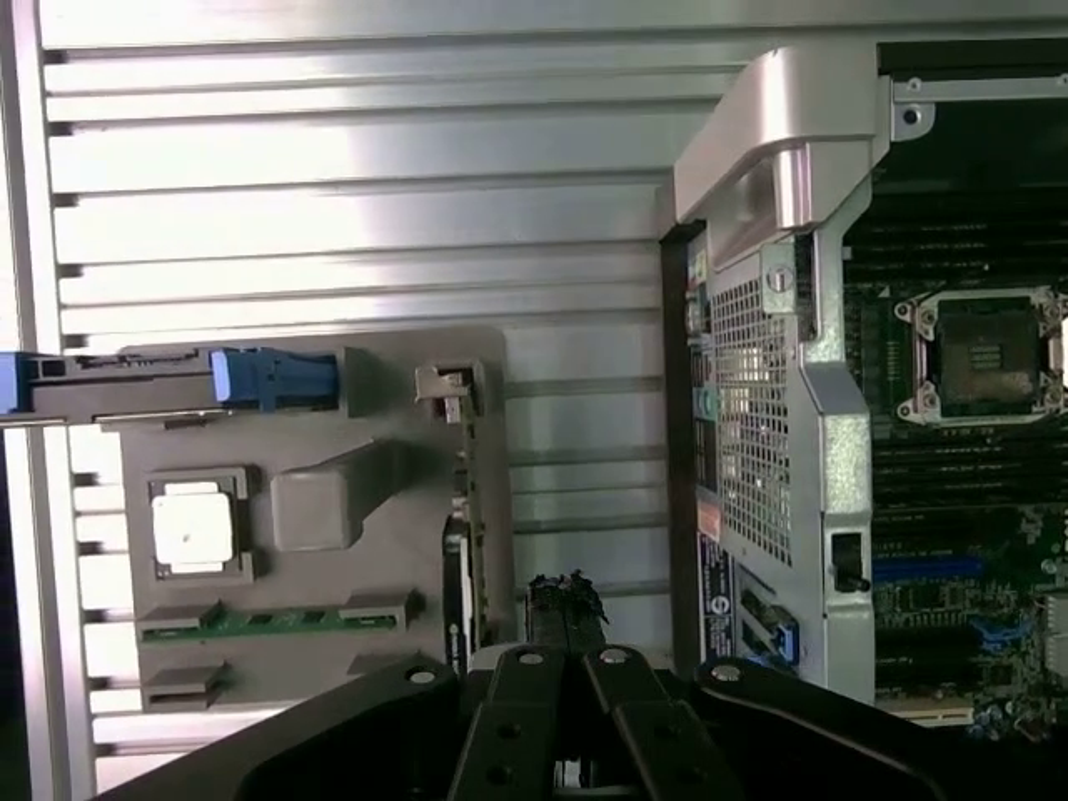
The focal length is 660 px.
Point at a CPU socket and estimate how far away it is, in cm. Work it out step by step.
Position in the image: (988, 357)
Edge pixels: (980, 291), (985, 424)
Size in pixels = sqrt((985 - 980)**2 + (424 - 291)**2) = 133 px
Real size ~ 7.4 cm
Depth = focal length * real size / size in pixels = 660 * 7.4 / 133 = 36.7 cm
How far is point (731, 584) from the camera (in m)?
0.366
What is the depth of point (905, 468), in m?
0.361
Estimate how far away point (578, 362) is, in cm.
37.7
